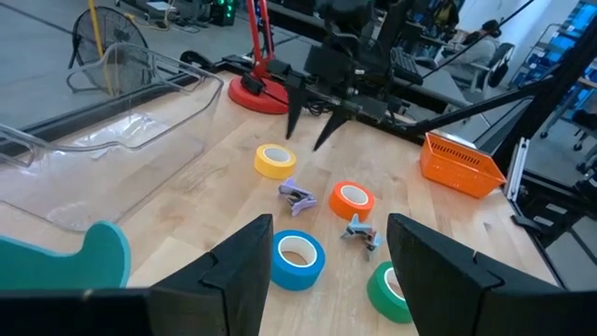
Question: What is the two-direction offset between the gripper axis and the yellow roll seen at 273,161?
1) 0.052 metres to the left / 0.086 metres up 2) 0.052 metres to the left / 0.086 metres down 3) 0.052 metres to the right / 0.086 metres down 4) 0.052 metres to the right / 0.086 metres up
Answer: 2)

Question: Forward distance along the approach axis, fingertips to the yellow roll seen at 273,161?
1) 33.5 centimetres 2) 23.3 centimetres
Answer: 1)

